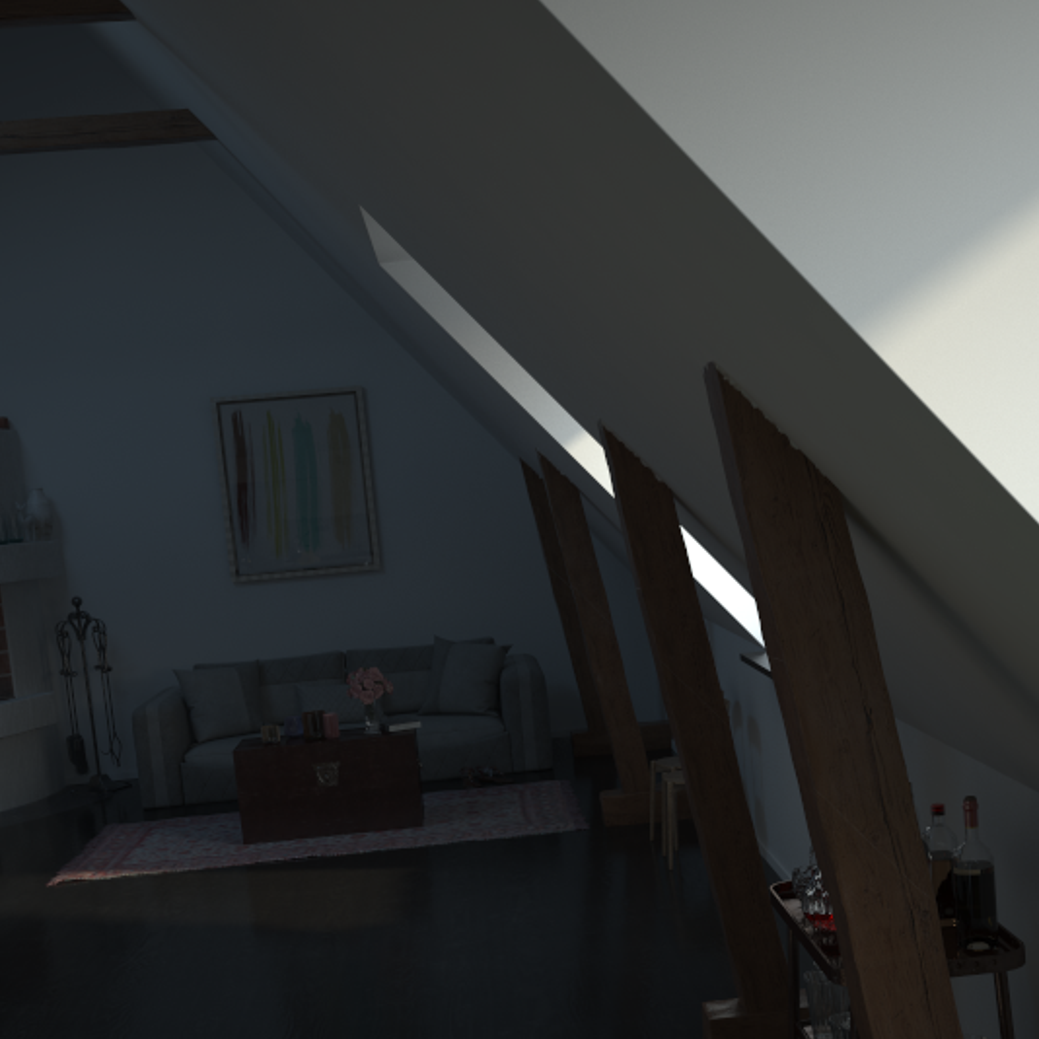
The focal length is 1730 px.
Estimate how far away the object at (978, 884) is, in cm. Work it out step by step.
Edge pixels: (968, 795), (978, 952)
True size ≈ 31.6 cm
Apparent size = √((978 − 968)² + (952 − 795)²) = 157 px
Distance from the camera = focal length × true size / apparent size = 1730 × 31.6 / 157 = 348.2 cm
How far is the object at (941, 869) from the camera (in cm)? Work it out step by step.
Edge pixels: (934, 803), (955, 920)
True size ≈ 25.3 cm
Apparent size = √((955 − 934)² + (920 − 803)²) = 119 px
Distance from the camera = focal length × true size / apparent size = 1730 × 25.3 / 119 = 367.8 cm
